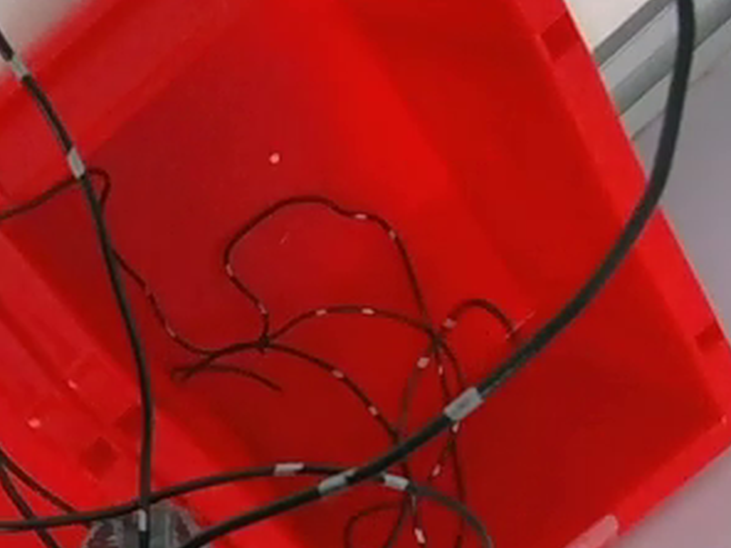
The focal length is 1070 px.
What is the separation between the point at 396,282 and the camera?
1.014 ft

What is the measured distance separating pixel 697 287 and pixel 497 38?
0.252 ft

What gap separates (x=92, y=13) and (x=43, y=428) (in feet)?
0.290

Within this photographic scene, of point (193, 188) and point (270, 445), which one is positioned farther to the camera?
point (270, 445)

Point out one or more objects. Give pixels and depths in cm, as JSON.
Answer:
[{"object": "red bin", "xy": [487, 77], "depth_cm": 24.7}]

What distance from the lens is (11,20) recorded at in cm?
24.3

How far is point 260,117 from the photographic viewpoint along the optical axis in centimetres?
27.9

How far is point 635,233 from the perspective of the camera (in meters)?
0.229

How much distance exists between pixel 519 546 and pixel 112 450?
4.67 inches

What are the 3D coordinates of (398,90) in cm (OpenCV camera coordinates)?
(0.7, -4.6, 28.6)

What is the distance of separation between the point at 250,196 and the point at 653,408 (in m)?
0.116

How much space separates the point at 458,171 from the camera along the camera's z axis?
29.8 centimetres

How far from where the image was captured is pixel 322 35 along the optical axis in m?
0.278

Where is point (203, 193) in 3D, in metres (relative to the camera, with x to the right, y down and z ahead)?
(-0.042, -0.021, 0.278)

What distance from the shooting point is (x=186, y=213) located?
277 millimetres

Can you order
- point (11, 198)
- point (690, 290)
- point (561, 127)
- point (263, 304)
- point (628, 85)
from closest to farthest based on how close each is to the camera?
point (11, 198) < point (561, 127) < point (690, 290) < point (263, 304) < point (628, 85)

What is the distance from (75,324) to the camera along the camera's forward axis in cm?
20.1

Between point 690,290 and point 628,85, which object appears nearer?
point 690,290
